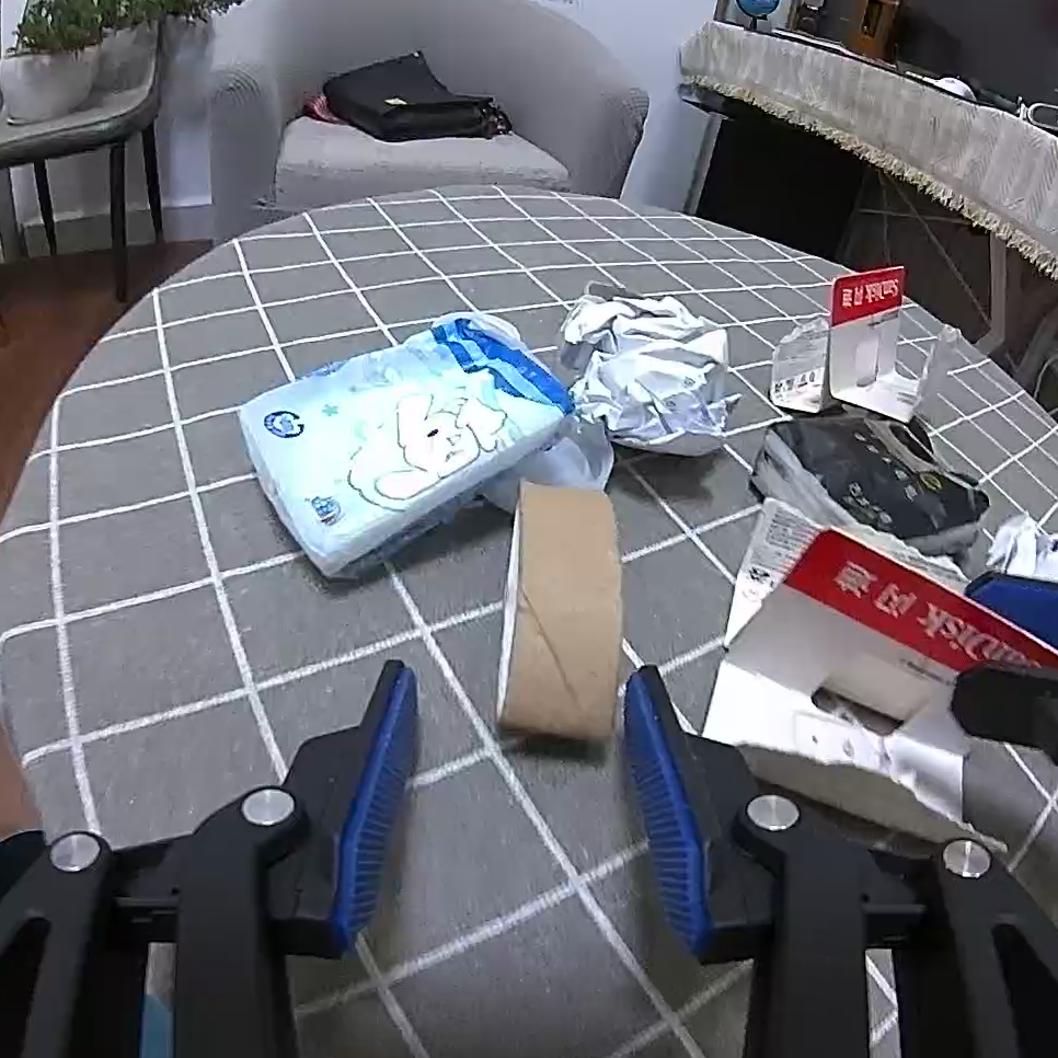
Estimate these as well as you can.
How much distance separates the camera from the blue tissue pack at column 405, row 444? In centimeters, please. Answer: 16.0 centimeters
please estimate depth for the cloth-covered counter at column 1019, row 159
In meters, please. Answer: 0.656 meters
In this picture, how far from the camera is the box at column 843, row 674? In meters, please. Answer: 0.139 meters
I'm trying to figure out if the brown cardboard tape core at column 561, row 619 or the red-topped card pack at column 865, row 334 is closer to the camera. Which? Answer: the brown cardboard tape core
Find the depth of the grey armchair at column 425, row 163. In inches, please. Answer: 37.7 inches
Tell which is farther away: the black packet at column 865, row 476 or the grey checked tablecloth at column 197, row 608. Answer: the black packet
